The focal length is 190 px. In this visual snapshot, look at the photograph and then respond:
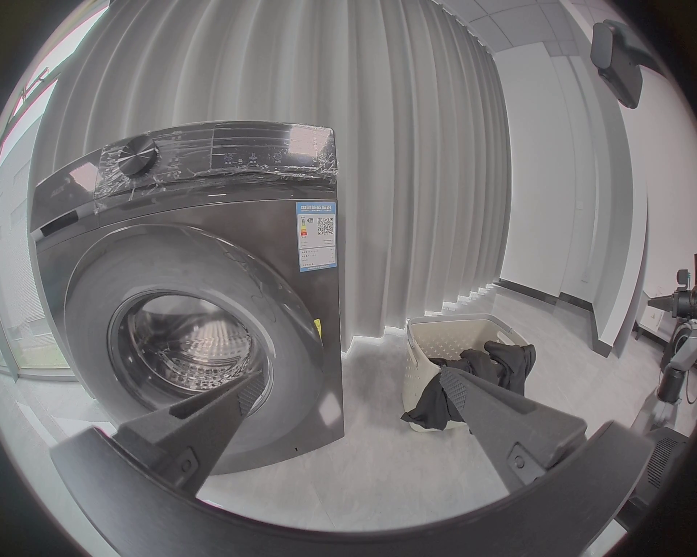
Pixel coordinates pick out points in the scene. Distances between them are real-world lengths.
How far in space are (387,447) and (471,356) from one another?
411 millimetres

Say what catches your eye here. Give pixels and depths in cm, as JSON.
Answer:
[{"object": "dark grey metal washing machine", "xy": [218, 239], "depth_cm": 20.0}]

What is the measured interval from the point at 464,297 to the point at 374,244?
119.2cm

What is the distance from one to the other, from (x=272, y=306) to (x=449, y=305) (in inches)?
61.29

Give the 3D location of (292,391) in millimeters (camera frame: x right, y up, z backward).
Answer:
(-102, -208, -309)

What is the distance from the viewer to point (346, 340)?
967mm

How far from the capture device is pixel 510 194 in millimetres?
1533

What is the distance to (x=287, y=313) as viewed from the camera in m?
0.268

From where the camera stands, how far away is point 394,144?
752mm

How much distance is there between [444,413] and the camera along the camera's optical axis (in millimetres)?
391

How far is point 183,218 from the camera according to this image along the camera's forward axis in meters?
0.197

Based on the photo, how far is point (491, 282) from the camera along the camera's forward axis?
183.6 centimetres

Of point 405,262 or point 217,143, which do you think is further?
point 405,262

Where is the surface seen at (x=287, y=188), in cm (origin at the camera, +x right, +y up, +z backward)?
(-8.9, 13.2, -25.4)

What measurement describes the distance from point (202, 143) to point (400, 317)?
1160mm

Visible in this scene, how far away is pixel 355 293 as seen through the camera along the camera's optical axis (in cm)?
98.8

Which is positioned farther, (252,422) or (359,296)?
(359,296)

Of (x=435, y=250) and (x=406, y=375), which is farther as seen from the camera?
(x=435, y=250)
